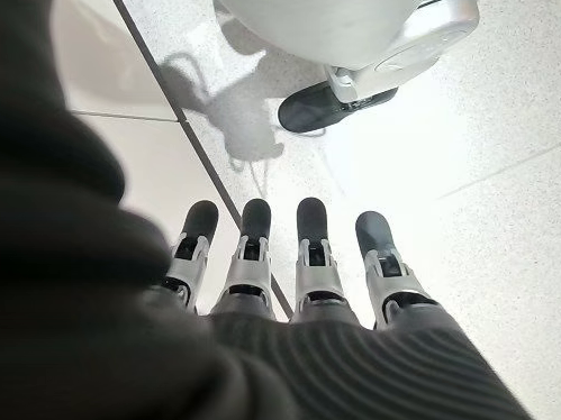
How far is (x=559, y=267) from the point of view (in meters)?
0.51

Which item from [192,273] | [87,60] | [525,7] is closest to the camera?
[192,273]

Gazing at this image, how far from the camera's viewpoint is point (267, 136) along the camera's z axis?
523 mm

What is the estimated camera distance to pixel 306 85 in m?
0.50

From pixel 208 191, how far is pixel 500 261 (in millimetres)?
441

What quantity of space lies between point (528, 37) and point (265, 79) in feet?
1.16

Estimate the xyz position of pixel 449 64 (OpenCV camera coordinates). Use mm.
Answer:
(233, -202, 484)

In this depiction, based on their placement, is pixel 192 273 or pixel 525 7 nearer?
pixel 192 273

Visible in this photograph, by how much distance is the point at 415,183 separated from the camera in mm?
507

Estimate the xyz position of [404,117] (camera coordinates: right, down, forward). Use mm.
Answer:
(178, -134, 499)

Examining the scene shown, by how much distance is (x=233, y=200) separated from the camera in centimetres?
53.6

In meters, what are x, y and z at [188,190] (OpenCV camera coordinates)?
(-0.111, -0.024, 0.395)

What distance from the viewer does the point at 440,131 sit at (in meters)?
0.49

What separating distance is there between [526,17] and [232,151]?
437mm

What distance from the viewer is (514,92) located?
479mm

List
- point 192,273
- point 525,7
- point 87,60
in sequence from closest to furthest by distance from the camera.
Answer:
point 192,273 < point 87,60 < point 525,7

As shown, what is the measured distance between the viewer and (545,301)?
520 mm

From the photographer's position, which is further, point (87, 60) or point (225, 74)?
point (225, 74)

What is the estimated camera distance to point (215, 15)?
503 mm

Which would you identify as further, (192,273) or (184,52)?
(184,52)

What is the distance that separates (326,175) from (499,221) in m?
0.26

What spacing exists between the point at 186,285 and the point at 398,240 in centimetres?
47.8

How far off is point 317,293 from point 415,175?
454 mm
